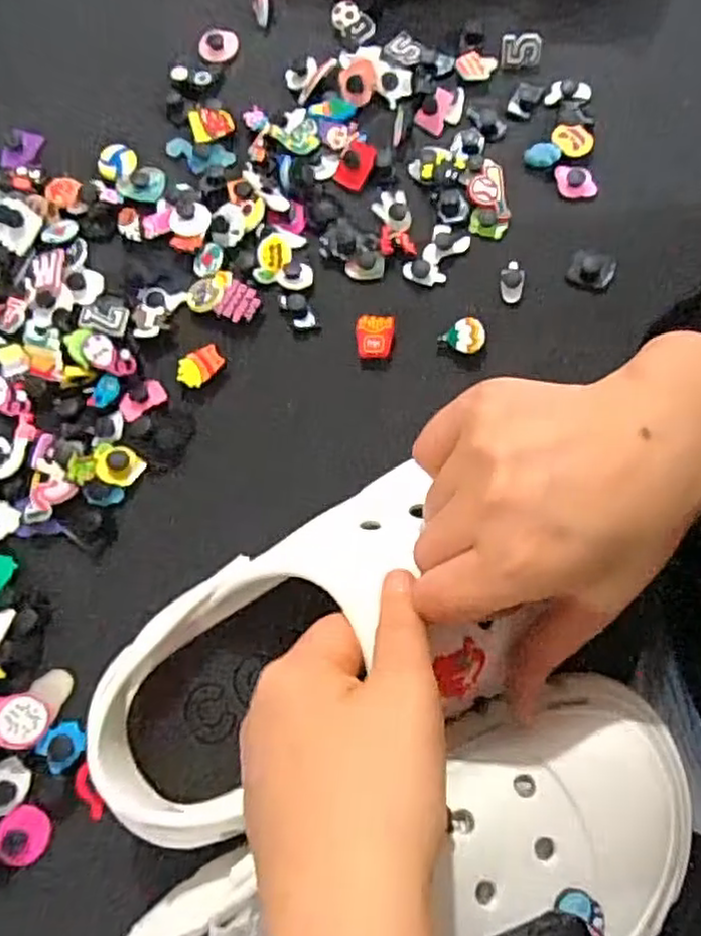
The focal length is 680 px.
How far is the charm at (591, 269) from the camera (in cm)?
41.3
